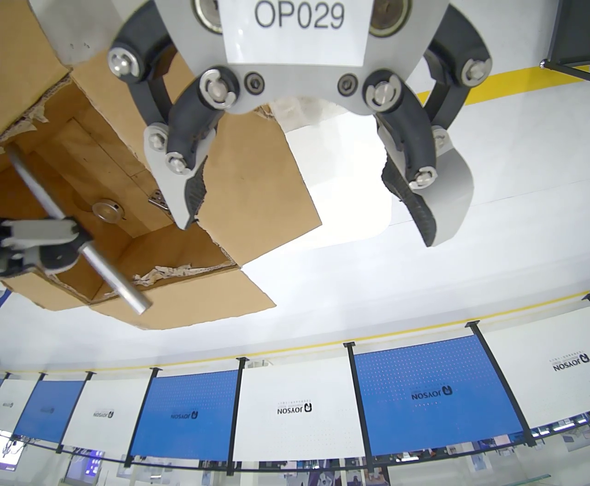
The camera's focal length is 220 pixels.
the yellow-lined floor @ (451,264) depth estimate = 1.6 metres
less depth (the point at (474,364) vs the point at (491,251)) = the point at (491,251)
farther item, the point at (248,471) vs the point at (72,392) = the point at (72,392)
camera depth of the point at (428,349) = 2.4 metres
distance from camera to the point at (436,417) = 2.0 metres
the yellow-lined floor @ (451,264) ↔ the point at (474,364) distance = 1.4 metres
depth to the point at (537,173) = 1.1 metres
